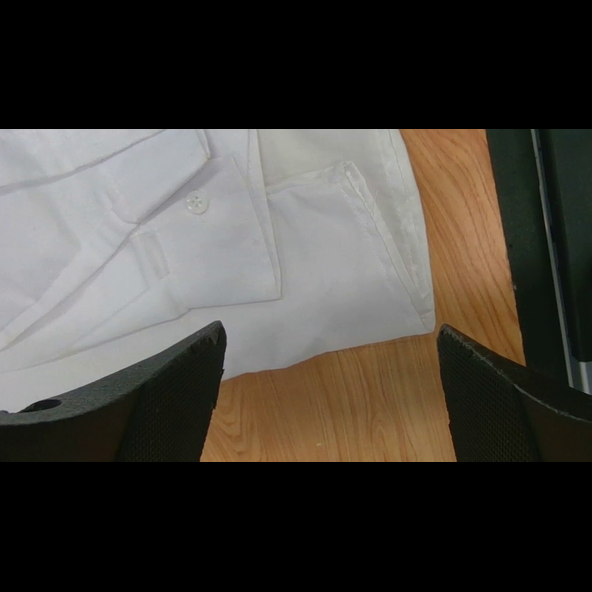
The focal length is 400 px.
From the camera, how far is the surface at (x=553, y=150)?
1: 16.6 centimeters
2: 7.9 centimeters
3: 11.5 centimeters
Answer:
1
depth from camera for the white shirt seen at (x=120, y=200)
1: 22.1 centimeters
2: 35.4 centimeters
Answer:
1
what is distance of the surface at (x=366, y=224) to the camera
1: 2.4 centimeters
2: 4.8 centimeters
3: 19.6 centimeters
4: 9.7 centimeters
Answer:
3
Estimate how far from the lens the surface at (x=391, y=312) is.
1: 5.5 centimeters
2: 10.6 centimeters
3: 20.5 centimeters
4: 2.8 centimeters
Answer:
3
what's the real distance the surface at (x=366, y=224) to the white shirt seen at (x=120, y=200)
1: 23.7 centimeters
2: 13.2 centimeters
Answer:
2
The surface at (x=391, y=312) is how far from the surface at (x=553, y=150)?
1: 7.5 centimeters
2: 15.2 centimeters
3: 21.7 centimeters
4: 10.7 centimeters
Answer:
4
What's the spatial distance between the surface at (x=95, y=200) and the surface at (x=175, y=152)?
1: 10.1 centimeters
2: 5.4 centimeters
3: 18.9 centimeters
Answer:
2
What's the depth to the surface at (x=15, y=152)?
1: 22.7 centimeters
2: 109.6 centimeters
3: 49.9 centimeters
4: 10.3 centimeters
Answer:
1
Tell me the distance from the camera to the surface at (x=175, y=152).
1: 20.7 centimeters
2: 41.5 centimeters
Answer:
1
